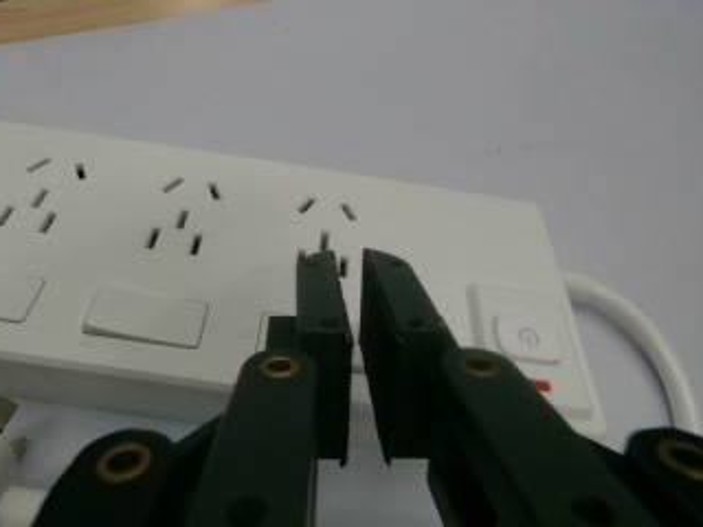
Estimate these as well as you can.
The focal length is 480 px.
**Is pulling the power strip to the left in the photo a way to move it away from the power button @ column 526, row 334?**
Yes.

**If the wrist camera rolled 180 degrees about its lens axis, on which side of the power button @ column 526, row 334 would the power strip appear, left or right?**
Right.

